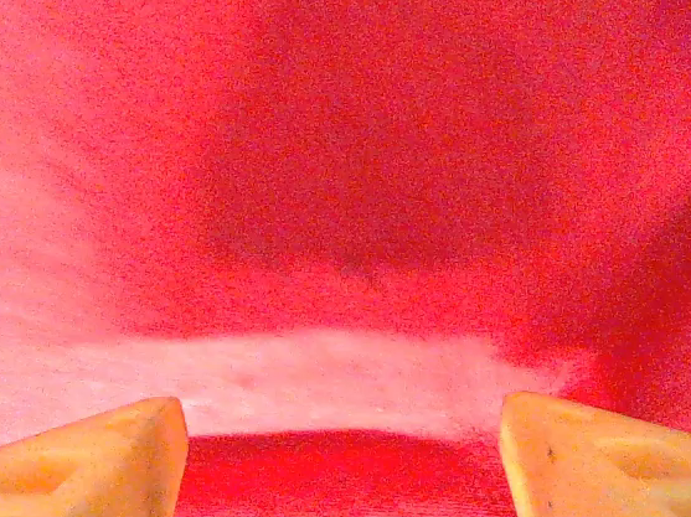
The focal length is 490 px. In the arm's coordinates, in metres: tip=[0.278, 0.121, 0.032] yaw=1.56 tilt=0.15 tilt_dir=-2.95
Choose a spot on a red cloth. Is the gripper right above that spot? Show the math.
Red cloth: at (338, 192)
Going straight down, the gripper lands at: (344, 357)
Offset right in the picture ≈ 0.000 m
Offset up in the picture ≈ 0.040 m
Picture right, in the arm's axes = (cos(yaw), sin(yaw)) = (cos(1.56), sin(1.56)) = (0.011, 1.000)
Picture up, in the arm's axes = (-sin(yaw), cos(yaw)) = (-1.000, 0.011)
Move = offset right × picture right + offset up × picture up = 0.000 × (0.011, 1.000) + 0.040 × (-1.000, 0.011) = (-0.040, 0.000) m
Target = tip + move = (0.278, 0.121) + (-0.040, 0.000) = (0.238, 0.121) m
Length of the move = √((-0.040)² + 0.000²) = 0.040 m
Lined up (within 0.02 m)? 0.040 ≥ 0.02, so no
